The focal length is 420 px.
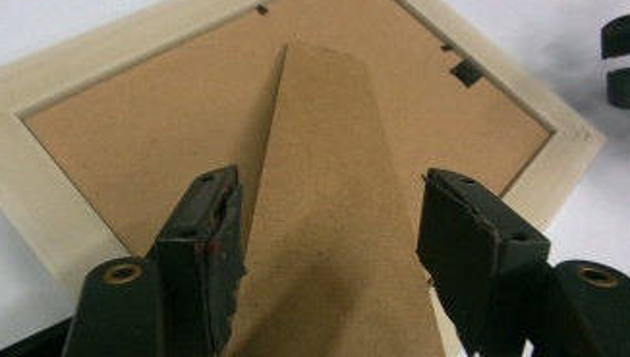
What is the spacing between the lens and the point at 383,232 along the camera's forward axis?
0.141m

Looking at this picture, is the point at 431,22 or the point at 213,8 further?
the point at 431,22

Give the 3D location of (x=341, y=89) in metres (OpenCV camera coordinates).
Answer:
(0.011, -0.040, 0.191)

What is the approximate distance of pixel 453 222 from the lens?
0.089m

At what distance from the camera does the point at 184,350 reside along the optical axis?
0.245 feet

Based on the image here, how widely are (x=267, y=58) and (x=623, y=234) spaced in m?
0.214

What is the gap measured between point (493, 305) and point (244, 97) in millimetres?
146

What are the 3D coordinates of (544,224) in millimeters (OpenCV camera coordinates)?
(106, 22, 199)

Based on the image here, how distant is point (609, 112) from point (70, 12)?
329 millimetres

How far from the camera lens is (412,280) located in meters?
0.127

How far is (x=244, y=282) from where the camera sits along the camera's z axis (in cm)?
10.7

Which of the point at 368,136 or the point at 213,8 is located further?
the point at 213,8

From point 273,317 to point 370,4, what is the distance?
0.198 m

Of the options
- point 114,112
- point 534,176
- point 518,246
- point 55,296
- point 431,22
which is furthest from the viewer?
point 431,22

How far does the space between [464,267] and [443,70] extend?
173mm

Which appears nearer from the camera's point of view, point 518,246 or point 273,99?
point 518,246

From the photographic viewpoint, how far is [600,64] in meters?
0.310

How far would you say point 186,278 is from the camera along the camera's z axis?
0.071 metres

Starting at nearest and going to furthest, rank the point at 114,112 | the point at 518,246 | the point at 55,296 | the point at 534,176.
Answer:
the point at 518,246
the point at 55,296
the point at 114,112
the point at 534,176

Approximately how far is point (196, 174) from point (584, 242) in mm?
202

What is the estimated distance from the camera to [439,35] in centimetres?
24.6

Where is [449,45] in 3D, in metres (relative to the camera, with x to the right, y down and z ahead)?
(0.076, -0.076, 0.246)

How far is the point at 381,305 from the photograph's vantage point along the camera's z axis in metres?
0.123
